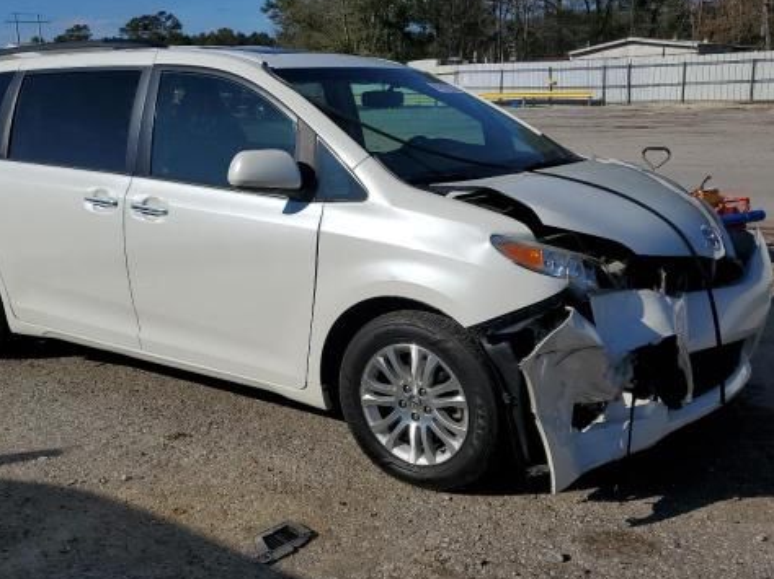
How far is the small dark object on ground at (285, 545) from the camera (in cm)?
363.1
